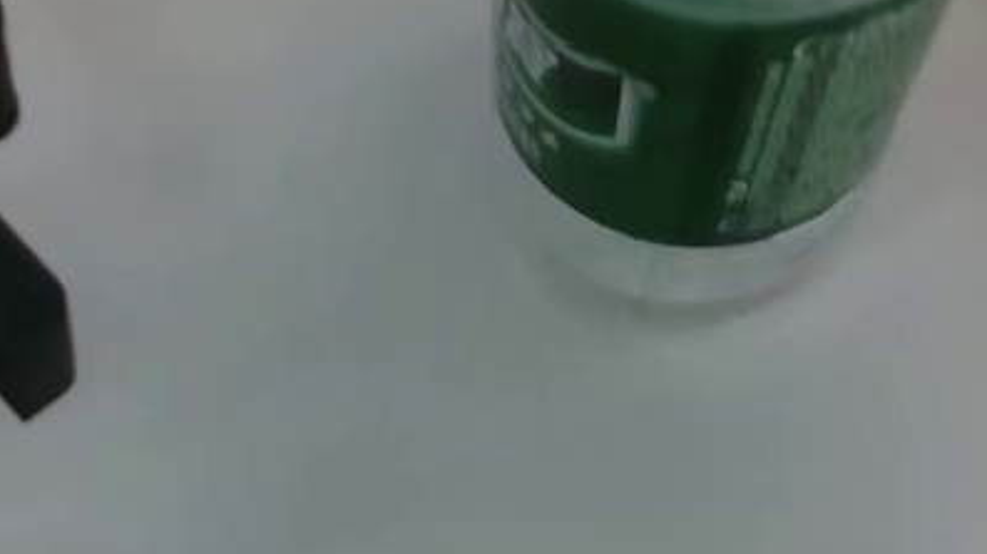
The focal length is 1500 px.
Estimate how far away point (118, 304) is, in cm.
24.3
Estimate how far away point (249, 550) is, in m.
0.229
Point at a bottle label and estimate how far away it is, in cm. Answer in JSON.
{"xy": [734, 73], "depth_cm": 16.9}
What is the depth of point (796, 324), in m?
0.237
